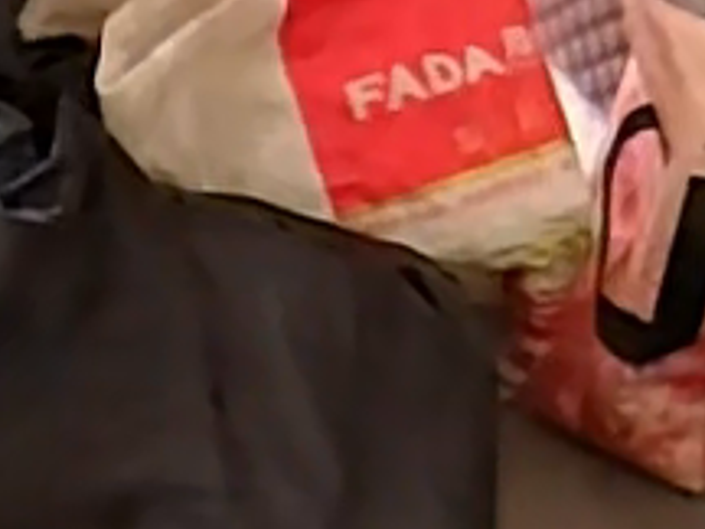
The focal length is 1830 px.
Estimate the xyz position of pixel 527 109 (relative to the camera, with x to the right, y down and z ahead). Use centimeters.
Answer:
(9.0, -8.0, 95.6)

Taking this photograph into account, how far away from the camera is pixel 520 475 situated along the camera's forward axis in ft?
3.65

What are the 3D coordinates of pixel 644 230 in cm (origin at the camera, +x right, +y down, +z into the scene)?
(16.5, -1.9, 104.9)

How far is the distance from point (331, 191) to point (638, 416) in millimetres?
227

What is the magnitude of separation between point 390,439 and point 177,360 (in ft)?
0.34

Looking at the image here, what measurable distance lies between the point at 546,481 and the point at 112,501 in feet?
1.55

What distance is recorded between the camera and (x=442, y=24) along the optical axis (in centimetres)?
96.1

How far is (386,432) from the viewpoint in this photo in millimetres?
806

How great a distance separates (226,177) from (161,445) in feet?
0.78

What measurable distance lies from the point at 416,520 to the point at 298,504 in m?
0.06

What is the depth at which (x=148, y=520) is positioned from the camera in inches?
26.84

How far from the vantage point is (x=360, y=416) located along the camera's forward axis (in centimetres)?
79.9

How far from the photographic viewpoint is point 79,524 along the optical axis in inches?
26.59

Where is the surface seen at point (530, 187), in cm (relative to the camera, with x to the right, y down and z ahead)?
(9.1, -4.0, 95.3)

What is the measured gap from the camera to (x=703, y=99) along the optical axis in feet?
2.94

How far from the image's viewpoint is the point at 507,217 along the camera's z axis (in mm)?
962

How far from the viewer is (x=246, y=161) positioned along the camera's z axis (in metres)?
0.95

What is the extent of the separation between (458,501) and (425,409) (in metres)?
0.05
